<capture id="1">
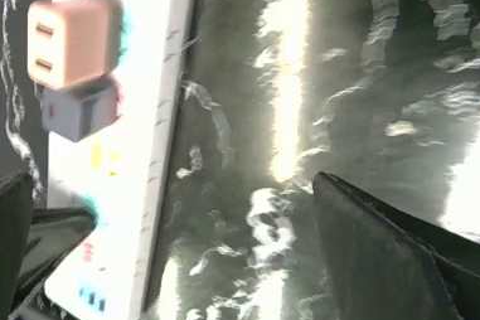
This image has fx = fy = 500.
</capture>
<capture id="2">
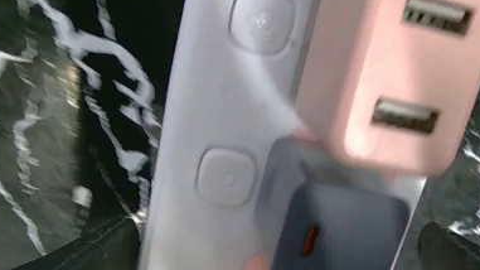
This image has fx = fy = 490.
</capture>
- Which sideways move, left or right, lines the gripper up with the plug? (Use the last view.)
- Right.
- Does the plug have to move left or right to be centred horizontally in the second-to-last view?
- Right.
